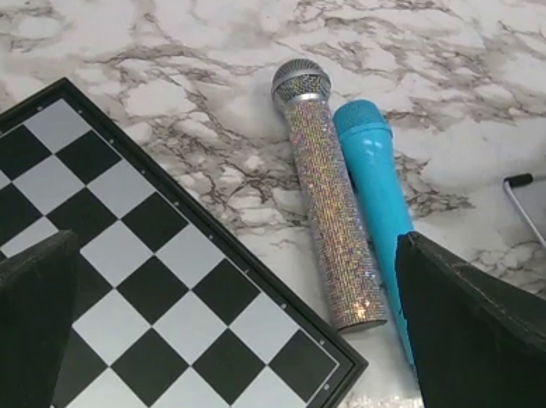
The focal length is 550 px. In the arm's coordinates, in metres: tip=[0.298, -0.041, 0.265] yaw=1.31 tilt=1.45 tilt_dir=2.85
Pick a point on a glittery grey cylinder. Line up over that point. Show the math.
Glittery grey cylinder: at (350, 278)
Spot straight below the gripper: (170, 401)
Error right in the image ≈ 0.118 m
Error up in the image ≈ 0.085 m
Image right, in the arm's axes = (cos(yaw), sin(yaw)) = (cos(1.31), sin(1.31)) = (0.258, 0.966)
Image up, in the arm's axes = (-sin(yaw), cos(yaw)) = (-0.966, 0.258)
Move = error right * image right + error up * image up = 0.118 * (0.258, 0.966) + 0.085 * (-0.966, 0.258) = (-0.052, 0.136) m
New position = tip + move = (0.298, -0.041) + (-0.052, 0.136) = (0.246, 0.095) m
Distance to move = sqrt((-0.052)^2 + 0.136^2) = 0.146 m
Lined up already (within 0.02 m)? 0.146 >= 0.02, so no
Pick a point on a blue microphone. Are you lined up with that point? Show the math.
Blue microphone: at (362, 128)
Spot straight below the gripper: (170, 401)
Error right in the image ≈ 0.134 m
Error up in the image ≈ 0.210 m
Image right, in the arm's axes = (cos(yaw), sin(yaw)) = (cos(1.31), sin(1.31)) = (0.258, 0.966)
Image up, in the arm's axes = (-sin(yaw), cos(yaw)) = (-0.966, 0.258)
Move = error right * image right + error up * image up = 0.134 * (0.258, 0.966) + 0.210 * (-0.966, 0.258) = (-0.168, 0.184) m
New position = tip + move = (0.298, -0.041) + (-0.168, 0.184) = (0.130, 0.143) m
Distance to move = sqrt((-0.168)^2 + 0.184^2) = 0.249 m
Lined up (within 0.02 m)? 0.249 >= 0.02, so no
